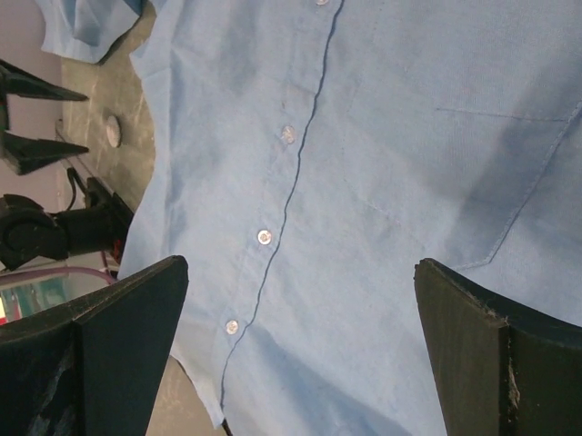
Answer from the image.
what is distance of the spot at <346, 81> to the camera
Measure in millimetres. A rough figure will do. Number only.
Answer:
230
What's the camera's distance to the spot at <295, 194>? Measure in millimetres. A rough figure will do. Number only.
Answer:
279
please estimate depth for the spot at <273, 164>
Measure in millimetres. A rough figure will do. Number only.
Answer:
292
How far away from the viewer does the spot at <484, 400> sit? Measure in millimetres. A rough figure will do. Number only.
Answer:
87
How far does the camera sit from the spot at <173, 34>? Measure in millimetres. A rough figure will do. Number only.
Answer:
327
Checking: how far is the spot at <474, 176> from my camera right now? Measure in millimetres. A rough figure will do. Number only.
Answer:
175
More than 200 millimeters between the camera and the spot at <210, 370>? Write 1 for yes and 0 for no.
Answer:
1
